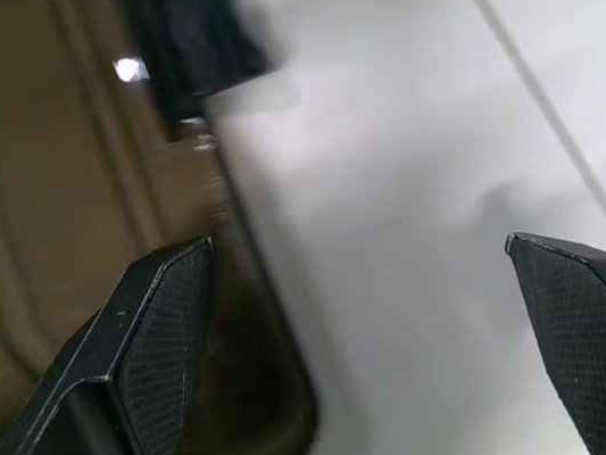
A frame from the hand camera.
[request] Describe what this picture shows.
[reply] A blurry view past two dark, ridged gripper fingers shows a shiny brown object with a black piece at its edge, next to a pale surface with a thin line across it.
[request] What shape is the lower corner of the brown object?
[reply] The lower corner of the brown object is rounded.
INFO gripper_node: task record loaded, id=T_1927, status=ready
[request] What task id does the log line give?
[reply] The task id in the log line is T_1927.
[request] What distance separates the spot near (40, 179) from the camera?
[reply] ~10.9 cm
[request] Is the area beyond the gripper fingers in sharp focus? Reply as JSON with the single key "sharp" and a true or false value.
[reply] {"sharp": false}
